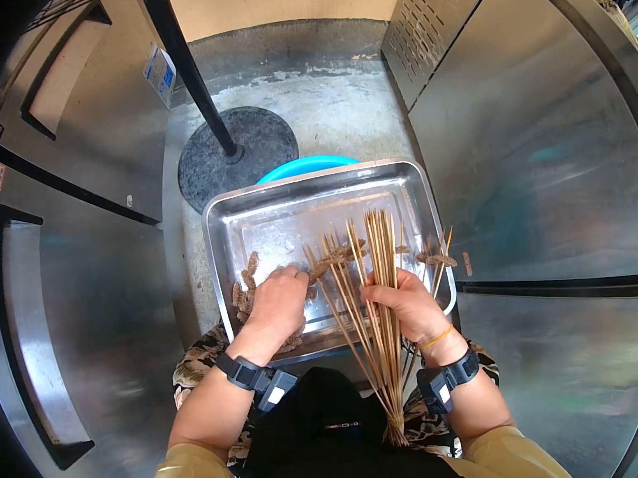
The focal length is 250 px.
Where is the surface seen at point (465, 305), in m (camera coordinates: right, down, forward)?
(0.427, 0.198, 0.635)

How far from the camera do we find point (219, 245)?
0.403m

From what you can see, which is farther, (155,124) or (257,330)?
(155,124)

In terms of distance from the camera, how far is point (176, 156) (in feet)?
2.541

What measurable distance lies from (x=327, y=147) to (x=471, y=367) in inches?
30.29

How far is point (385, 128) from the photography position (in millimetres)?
869

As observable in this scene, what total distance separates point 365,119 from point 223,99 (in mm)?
558

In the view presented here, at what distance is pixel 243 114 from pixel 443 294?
820 millimetres

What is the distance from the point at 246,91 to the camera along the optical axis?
0.851 m

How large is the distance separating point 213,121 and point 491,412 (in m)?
0.792

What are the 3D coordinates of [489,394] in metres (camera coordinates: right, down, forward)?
(0.211, 0.201, 0.221)

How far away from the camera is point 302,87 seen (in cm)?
86.3

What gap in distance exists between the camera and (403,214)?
448mm

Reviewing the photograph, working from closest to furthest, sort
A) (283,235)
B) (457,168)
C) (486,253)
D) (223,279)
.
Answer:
1. (223,279)
2. (283,235)
3. (486,253)
4. (457,168)

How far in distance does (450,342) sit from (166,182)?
91.5 cm

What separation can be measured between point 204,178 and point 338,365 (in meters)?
0.702

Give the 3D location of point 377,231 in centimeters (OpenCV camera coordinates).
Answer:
(7.2, -1.0, 30.6)

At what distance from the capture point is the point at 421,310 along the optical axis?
0.267 metres

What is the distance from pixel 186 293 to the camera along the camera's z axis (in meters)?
0.715

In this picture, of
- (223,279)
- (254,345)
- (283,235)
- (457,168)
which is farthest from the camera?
(457,168)

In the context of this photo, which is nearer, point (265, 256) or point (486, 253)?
point (265, 256)

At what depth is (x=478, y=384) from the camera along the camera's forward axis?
0.764 feet

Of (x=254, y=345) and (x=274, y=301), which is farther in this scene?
(x=274, y=301)
